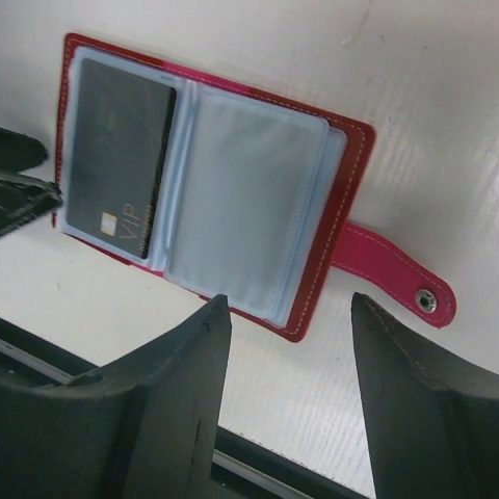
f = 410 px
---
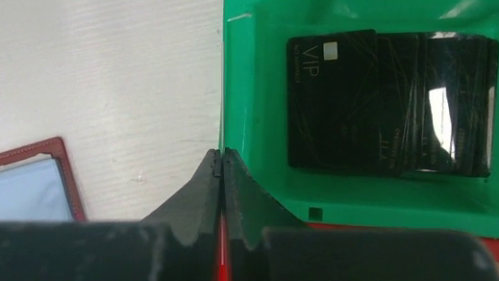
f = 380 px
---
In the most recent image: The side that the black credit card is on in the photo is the right.
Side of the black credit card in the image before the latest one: left.
